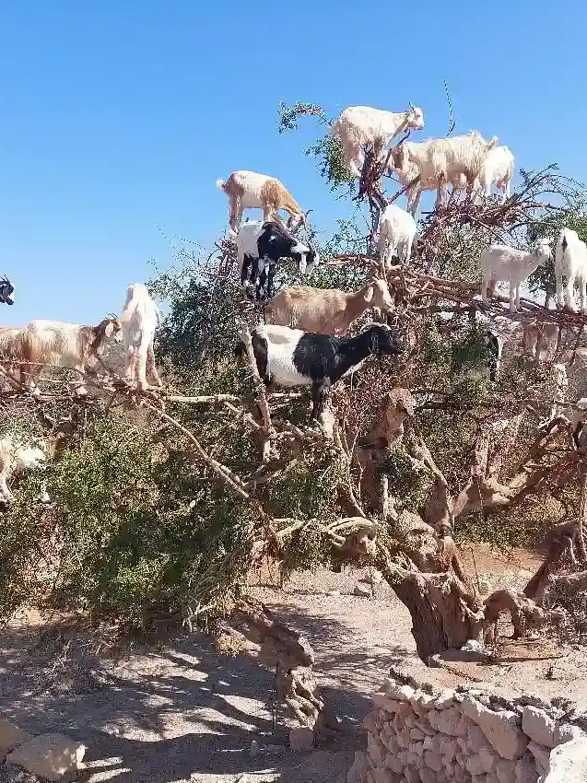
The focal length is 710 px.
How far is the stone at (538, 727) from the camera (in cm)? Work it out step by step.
Edges: (538, 708), (538, 744)
Actual size ~ 27.9 cm
Size in the image = 744 - 708 = 36 px
Depth = focal length * actual size / size in the image = 710 * 27.9 / 36 = 550.2 cm
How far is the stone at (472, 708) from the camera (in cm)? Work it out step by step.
Edges: (458, 697), (480, 716)
Actual size ~ 25.1 cm
Size in the image = sqrt((480 - 458)**2 + (716 - 697)**2) = 29 px
Depth = focal length * actual size / size in the image = 710 * 25.1 / 29 = 614.5 cm
